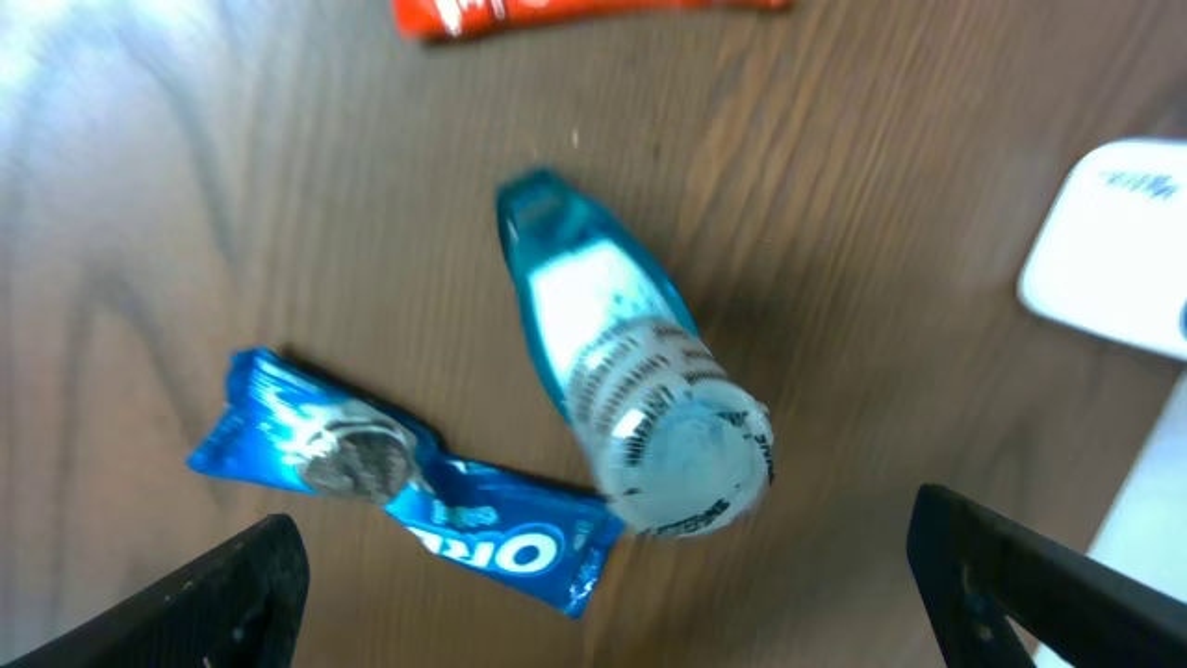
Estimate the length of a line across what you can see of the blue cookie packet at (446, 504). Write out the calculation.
True span ≈ 18.2 cm
Edges: (227, 408), (599, 571)
Apparent span = √((599 − 227)² + (571 − 408)²) = 406 px
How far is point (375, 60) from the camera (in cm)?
22.3
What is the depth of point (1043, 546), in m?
0.072
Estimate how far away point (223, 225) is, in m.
0.232
